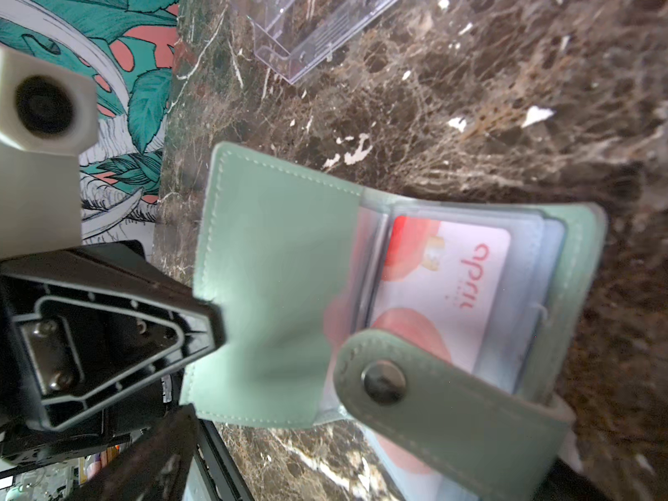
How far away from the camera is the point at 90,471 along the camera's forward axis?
2.226ft

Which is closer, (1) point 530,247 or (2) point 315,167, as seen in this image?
(1) point 530,247

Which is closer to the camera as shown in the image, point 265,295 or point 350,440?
point 265,295

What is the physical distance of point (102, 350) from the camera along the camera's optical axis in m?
0.123

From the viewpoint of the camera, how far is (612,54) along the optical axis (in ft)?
0.282

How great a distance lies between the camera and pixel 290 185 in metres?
0.107

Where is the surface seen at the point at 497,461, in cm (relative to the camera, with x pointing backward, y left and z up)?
(-6.0, -3.6, -4.3)

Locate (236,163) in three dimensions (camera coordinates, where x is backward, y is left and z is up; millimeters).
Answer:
(-100, 35, 29)

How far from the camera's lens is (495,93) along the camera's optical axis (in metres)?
0.109

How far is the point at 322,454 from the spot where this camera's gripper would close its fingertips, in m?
0.092

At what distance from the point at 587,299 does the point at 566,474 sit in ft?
0.152

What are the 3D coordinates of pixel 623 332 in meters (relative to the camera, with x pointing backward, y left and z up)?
(-0.078, -0.081, -0.021)

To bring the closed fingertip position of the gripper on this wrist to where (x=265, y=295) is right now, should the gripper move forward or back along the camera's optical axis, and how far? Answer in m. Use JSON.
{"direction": "forward", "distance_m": 0.019}

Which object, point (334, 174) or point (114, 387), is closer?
point (114, 387)

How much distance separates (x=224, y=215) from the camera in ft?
0.338

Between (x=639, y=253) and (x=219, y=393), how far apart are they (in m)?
0.149

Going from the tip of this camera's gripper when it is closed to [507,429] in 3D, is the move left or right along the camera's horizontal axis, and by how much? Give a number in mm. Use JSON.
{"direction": "right", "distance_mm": 39}

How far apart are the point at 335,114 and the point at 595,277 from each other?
0.150 meters

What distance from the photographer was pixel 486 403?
0.061m

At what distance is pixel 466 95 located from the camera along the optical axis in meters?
0.118

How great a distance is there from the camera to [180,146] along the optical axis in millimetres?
463

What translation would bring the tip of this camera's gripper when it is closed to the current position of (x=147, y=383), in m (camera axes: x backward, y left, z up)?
(-0.017, 0.073, 0.004)

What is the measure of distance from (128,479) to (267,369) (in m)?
0.059

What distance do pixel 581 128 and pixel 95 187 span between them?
0.704 m

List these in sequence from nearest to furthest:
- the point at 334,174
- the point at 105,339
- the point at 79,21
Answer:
1. the point at 105,339
2. the point at 334,174
3. the point at 79,21

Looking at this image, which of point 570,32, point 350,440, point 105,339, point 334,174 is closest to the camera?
point 570,32

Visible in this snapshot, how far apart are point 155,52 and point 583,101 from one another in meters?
0.726
